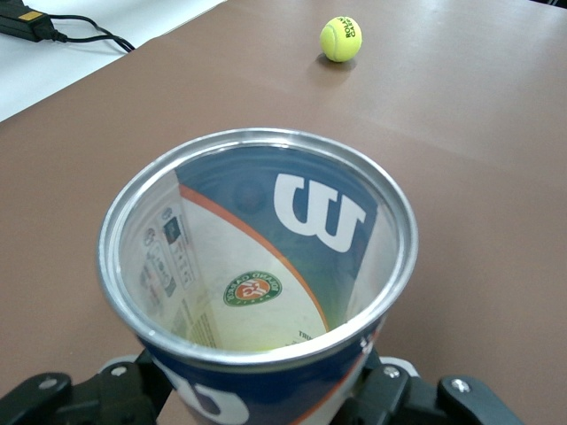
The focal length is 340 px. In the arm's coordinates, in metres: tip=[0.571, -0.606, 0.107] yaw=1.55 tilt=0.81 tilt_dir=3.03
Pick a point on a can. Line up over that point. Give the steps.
Can: pixel (257, 254)
Where the gripper would land: (260, 400)
Gap right in the image ≈ -0.006 m
Gap up in the image ≈ 0.031 m
Image right, in the arm's axes = (cos(yaw), sin(yaw)) = (cos(1.55), sin(1.55)) = (0.021, 1.000)
Image up, in the arm's axes = (-sin(yaw), cos(yaw)) = (-1.000, 0.021)
Move = gap right * image right + gap up * image up = -0.006 * (0.021, 1.000) + 0.031 * (-1.000, 0.021) = (-0.031, -0.005) m
Target = tip + move = (0.571, -0.606) + (-0.031, -0.005) = (0.540, -0.611) m
Length of the move = sqrt((-0.031)^2 + (-0.005)^2) = 0.031 m
Lined up before the move (within 0.02 m)? 0.031 >= 0.02, so no
